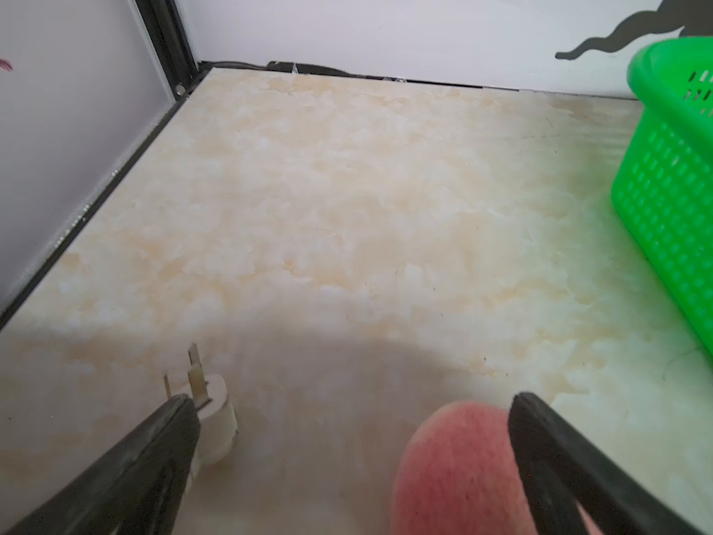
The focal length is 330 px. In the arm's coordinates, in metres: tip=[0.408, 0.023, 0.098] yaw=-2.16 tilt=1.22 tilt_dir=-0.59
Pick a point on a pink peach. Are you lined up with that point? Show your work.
Pink peach: pixel (450, 471)
Spot straight below the gripper: (348, 469)
Gap right in the image ~ 0.032 m
Gap up in the image ~ -0.010 m
Image right, in the arm's axes = (cos(yaw), sin(yaw)) = (cos(-2.16), sin(-2.16)) = (-0.556, -0.831)
Image up, in the arm's axes = (-sin(yaw), cos(yaw)) = (0.831, -0.556)
Move = gap right * image right + gap up * image up = 0.032 * (-0.556, -0.831) + (-0.010) * (0.831, -0.556) = (-0.026, -0.021) m
Target = tip + move = (0.408, 0.023) + (-0.026, -0.021) = (0.382, 0.002) m
Distance to move = sqrt((-0.026)**2 + (-0.021)**2) = 0.033 m
Lined up (within 0.02 m)? 0.033 >= 0.02, so no
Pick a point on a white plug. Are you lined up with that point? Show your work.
White plug: pixel (210, 414)
Spot straight below the gripper: (348, 469)
Gap right in the image ~ -0.059 m
Gap up in the image ~ 0.014 m
Image right, in the arm's axes = (cos(yaw), sin(yaw)) = (cos(-2.16), sin(-2.16)) = (-0.556, -0.831)
Image up, in the arm's axes = (-sin(yaw), cos(yaw)) = (0.831, -0.556)
Move = gap right * image right + gap up * image up = -0.059 * (-0.556, -0.831) + 0.014 * (0.831, -0.556) = (0.044, 0.041) m
Target = tip + move = (0.408, 0.023) + (0.044, 0.041) = (0.452, 0.064) m
Distance to move = sqrt(0.044**2 + 0.041**2) = 0.060 m
Lined up (within 0.02 m)? 0.060 >= 0.02, so no
